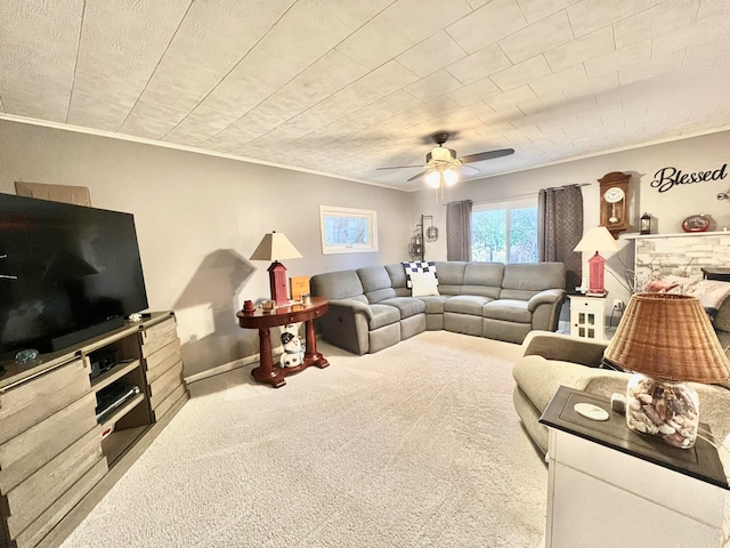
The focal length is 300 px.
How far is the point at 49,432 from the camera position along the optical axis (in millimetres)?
1415

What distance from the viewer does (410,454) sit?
6.06ft

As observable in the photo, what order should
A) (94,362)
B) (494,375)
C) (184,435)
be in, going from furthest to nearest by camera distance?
1. (494,375)
2. (184,435)
3. (94,362)

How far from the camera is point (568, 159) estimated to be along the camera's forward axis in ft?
13.4

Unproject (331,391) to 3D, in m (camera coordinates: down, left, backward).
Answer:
(1.08, 0.31, -2.72)

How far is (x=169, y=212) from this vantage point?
2867mm

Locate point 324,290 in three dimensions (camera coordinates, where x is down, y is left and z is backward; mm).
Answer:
(223, 546, -3980)

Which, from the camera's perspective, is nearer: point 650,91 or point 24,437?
point 24,437

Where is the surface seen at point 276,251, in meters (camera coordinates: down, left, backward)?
(-0.23, 0.90, -3.01)

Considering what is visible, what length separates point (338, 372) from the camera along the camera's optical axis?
311 cm

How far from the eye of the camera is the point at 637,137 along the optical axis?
130 inches

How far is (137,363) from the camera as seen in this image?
210cm

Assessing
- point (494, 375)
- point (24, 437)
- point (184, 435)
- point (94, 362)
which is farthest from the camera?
point (494, 375)

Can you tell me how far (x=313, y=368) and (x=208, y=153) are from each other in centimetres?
256

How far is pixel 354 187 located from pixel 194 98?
2920 mm

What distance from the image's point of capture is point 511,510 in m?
1.42

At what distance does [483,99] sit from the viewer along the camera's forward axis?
2211mm

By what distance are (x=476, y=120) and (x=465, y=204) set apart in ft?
8.72

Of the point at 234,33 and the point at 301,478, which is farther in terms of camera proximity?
the point at 301,478

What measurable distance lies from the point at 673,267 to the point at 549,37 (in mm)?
3293

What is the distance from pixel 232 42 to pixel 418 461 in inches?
99.2

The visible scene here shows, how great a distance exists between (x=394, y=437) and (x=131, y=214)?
2.73 metres

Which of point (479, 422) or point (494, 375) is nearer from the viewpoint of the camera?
point (479, 422)
